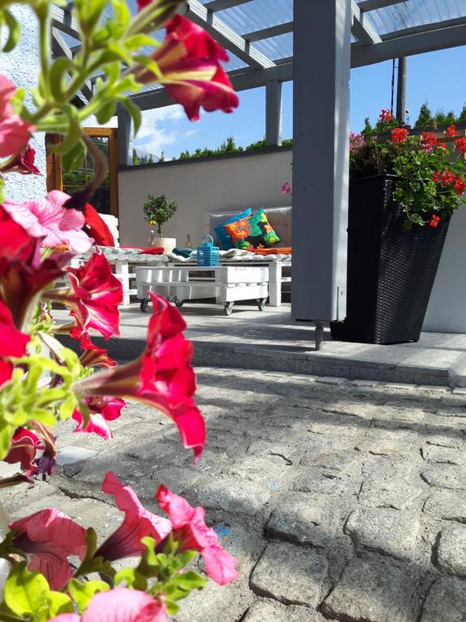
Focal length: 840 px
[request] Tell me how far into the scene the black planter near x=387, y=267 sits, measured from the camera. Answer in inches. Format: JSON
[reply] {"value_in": 168.8}
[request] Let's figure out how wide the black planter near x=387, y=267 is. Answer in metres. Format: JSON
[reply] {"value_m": 0.457}
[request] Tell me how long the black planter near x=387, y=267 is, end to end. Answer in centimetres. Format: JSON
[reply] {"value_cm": 86.4}
